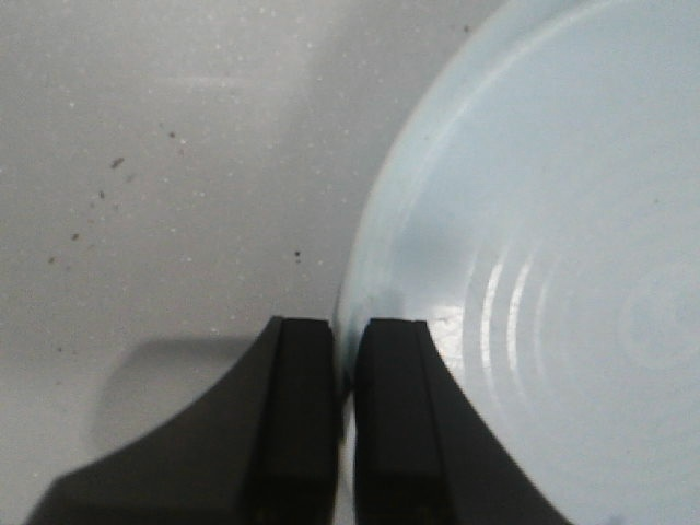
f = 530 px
Of the two, the spot at (203, 397) and the plate seen at (547, 218), which one is farther back?

the plate seen at (547, 218)

Tell me the distance from the viewpoint to the spot at (330, 150). Use mm.

approximately 121 mm

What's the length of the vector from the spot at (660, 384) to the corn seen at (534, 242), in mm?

I can't tell, because I don't see any corn.

Using depth, how far is the spot at (183, 490) from the spot at (105, 476), in mm?

approximately 11 mm

